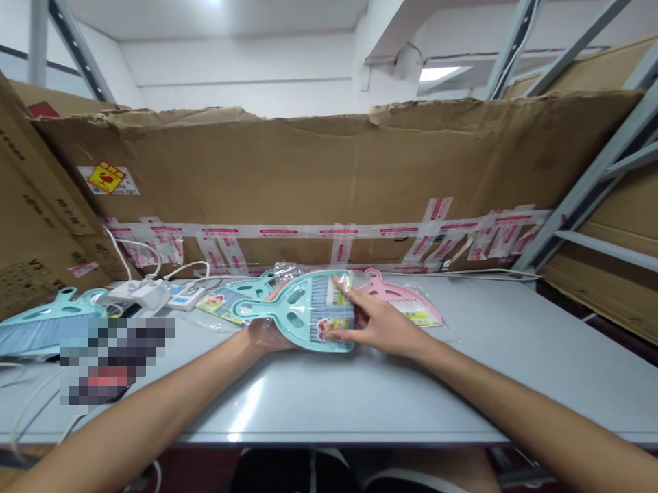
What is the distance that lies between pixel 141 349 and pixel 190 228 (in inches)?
12.76

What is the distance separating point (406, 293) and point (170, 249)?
23.23 inches

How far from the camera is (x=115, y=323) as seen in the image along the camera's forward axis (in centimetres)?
33.2

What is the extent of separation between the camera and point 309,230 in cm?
48.0

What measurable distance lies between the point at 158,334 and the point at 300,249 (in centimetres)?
37.0

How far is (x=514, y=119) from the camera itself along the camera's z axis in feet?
1.261

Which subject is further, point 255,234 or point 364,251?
point 364,251

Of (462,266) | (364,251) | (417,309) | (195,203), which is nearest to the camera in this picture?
(195,203)

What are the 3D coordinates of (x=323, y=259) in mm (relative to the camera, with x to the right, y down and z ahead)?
(-17, 43, 573)

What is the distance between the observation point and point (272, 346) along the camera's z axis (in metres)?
0.330

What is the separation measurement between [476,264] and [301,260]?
474 mm

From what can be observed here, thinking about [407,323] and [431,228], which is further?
[431,228]

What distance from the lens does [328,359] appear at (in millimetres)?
362

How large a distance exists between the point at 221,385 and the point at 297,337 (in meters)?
0.128

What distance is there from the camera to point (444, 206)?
478 mm

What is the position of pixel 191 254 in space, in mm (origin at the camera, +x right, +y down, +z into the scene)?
(-356, 26, 530)

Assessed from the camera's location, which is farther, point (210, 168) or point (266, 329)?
point (210, 168)

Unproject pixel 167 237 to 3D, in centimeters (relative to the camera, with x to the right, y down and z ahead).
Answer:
(-39.2, -2.8, 48.8)

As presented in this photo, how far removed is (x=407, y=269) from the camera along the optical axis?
631 mm

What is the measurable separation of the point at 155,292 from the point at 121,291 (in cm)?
12.4

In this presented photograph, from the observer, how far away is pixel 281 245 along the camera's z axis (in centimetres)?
51.9

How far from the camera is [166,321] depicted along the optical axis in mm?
402

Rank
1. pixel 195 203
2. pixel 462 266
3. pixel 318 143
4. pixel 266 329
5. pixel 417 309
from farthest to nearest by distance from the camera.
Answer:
pixel 462 266
pixel 417 309
pixel 195 203
pixel 318 143
pixel 266 329
